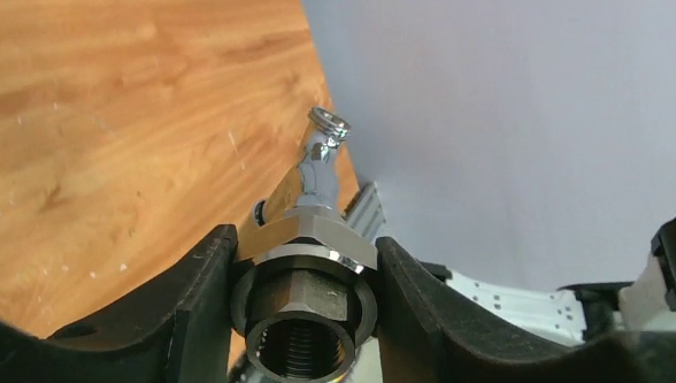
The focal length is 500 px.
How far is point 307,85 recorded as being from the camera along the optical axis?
0.691 m

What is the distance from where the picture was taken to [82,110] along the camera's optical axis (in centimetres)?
33.3

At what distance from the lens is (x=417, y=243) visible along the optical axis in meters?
0.897

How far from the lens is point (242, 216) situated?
491 millimetres

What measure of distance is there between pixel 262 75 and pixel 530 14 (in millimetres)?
394

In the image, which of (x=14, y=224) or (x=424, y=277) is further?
(x=14, y=224)

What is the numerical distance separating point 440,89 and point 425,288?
0.717 metres

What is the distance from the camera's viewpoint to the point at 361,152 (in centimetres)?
86.1

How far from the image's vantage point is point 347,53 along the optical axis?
0.801 metres

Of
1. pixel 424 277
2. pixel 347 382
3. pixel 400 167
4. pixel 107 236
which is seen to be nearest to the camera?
pixel 424 277

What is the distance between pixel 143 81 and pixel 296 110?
26.9 cm

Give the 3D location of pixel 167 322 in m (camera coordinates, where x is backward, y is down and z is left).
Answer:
(-0.076, 0.020, 0.027)

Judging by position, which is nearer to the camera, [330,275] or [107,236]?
[330,275]

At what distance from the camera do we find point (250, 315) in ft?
0.390

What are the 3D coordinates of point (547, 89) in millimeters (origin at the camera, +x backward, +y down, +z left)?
(-731, -149, -303)

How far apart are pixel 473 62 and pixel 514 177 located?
0.192 m

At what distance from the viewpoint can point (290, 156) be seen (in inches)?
23.88

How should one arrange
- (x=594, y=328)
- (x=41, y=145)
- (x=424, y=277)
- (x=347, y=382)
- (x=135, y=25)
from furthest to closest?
(x=347, y=382)
(x=594, y=328)
(x=135, y=25)
(x=41, y=145)
(x=424, y=277)

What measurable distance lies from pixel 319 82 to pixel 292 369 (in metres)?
0.640

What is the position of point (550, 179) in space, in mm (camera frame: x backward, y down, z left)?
(-781, -18, -325)

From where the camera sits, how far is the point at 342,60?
0.809m

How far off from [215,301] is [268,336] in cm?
2.3

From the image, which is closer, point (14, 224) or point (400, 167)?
point (14, 224)
